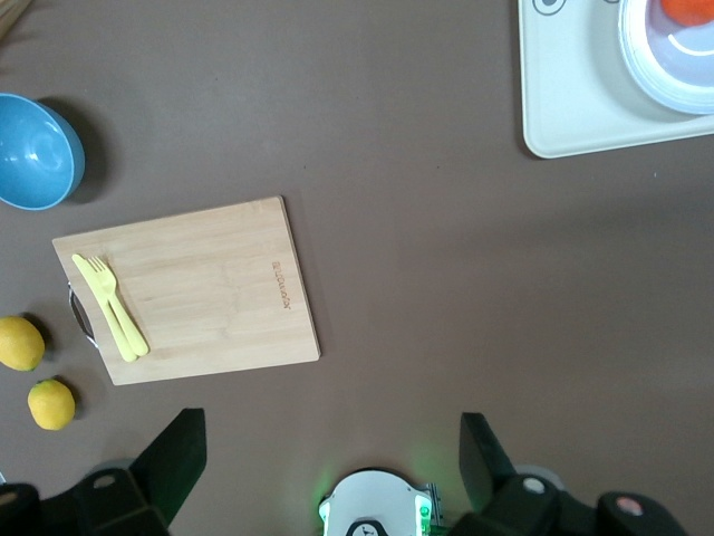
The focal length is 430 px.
(1) what is distance of the yellow plastic fork to the camera
Solution: About 24 inches from the camera.
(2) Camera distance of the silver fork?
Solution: I don't see any silver fork in this image.
